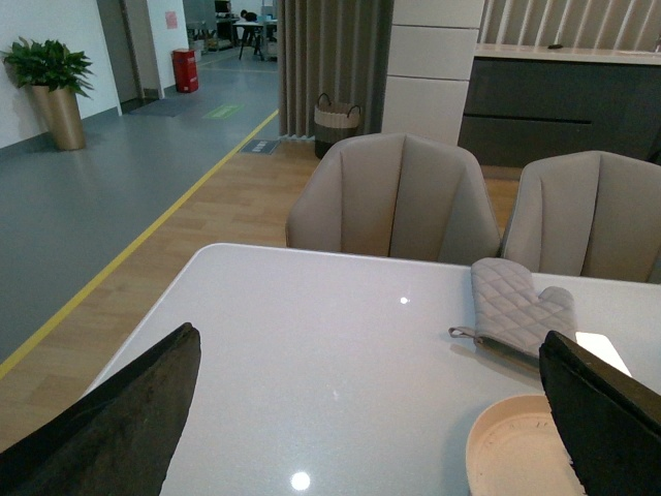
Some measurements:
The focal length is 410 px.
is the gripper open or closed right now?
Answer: Open
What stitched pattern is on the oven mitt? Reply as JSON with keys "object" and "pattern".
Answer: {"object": "oven mitt", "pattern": "quilted diamonds"}
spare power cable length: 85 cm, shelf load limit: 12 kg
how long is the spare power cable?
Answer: 85 cm
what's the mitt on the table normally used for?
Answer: Handling hot cookware
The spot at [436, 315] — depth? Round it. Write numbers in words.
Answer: Sixty-five centimetres.
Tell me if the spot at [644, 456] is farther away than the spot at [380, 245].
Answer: No.
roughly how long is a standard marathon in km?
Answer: About 42.2 km
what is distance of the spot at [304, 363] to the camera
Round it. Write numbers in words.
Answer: Fifty-six centimetres.
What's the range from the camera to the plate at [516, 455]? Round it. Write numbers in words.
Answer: Forty-four centimetres.
